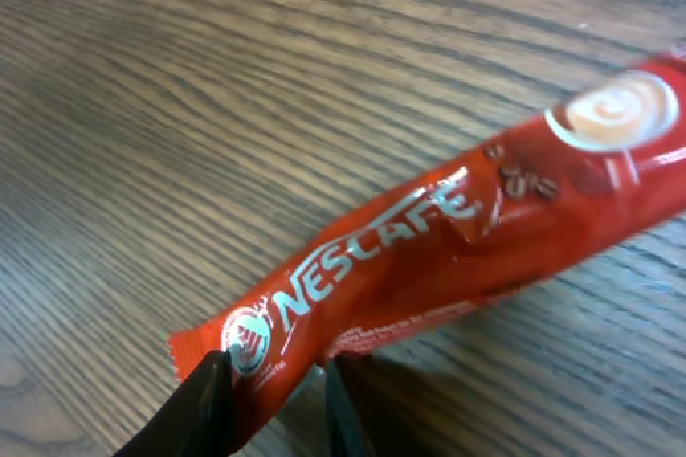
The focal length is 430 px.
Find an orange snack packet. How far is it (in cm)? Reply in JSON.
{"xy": [588, 172], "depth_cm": 7.6}
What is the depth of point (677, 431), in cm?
7.4
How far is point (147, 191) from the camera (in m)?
0.130
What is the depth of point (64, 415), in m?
0.130
